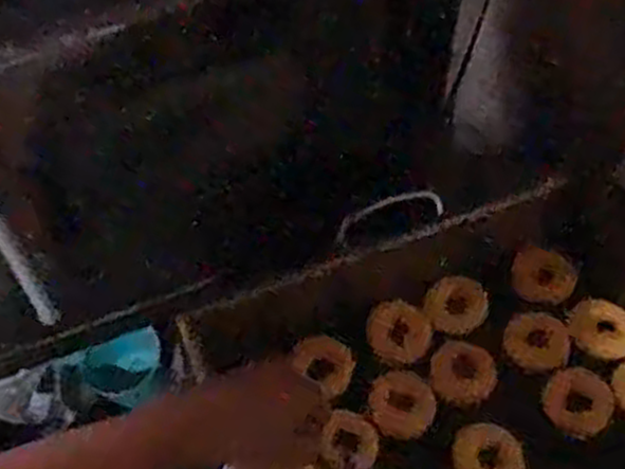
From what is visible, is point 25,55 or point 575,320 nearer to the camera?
point 25,55

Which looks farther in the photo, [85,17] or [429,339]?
[429,339]

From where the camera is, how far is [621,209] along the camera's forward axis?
935mm

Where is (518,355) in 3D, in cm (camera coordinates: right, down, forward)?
(23.0, 13.4, 94.4)

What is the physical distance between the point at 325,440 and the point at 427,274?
0.216m

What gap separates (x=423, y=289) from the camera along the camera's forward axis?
37.60 inches

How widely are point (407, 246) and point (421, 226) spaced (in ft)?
0.090

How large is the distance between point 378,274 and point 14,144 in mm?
409

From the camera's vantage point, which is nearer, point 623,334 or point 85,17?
point 85,17

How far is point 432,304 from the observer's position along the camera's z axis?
951 millimetres

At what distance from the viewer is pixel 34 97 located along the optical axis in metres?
0.825

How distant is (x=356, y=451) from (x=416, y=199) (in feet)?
0.922

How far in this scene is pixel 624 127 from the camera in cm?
93.1

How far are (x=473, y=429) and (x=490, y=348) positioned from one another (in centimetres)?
10.4

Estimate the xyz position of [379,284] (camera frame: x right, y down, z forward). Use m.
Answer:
(0.075, 0.056, 0.949)

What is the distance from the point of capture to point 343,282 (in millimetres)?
941

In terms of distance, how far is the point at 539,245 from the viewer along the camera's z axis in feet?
3.118

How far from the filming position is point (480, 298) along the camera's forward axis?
3.126 feet

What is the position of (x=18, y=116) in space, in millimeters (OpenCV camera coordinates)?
(-288, -115, 824)

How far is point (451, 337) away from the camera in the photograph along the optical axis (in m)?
0.947

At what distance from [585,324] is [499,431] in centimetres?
16.2
